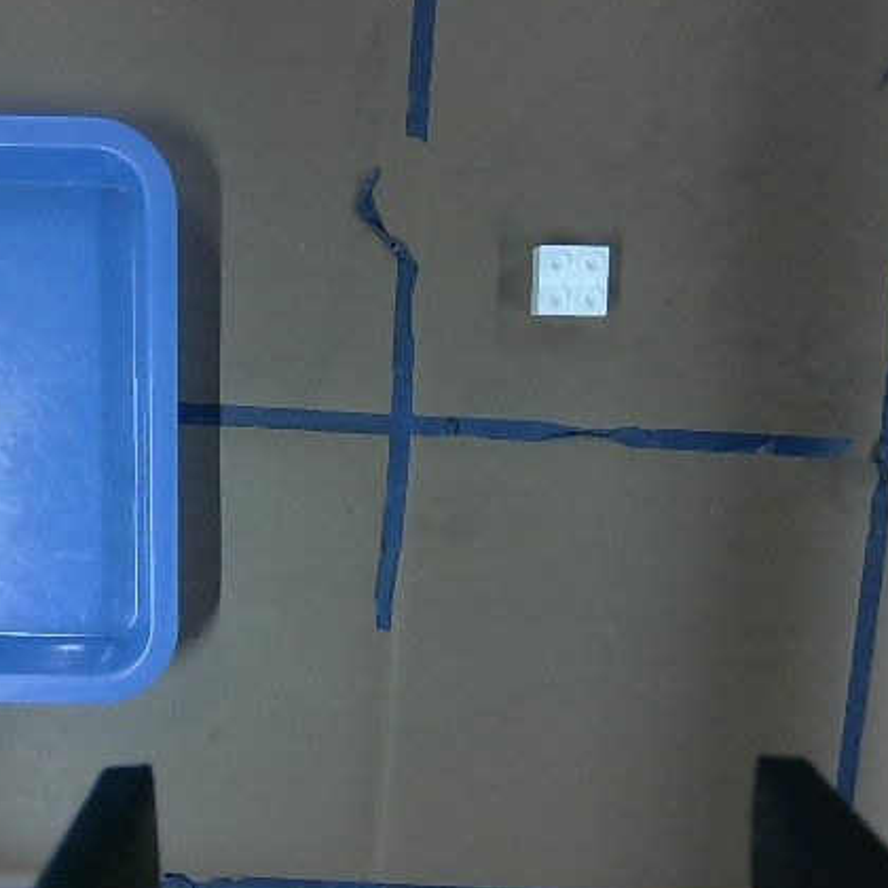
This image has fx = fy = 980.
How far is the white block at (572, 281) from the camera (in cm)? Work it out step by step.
Actual size: about 3.4 cm
Opposite edges: (533, 281), (607, 281)
Size in pixels = 607 - 533 = 74 px
Distance = focal length * actual size / size in pixels = 980 * 3.4 / 74 = 45.0 cm
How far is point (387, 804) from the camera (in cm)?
49.3
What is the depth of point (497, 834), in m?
0.496
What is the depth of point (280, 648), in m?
0.483
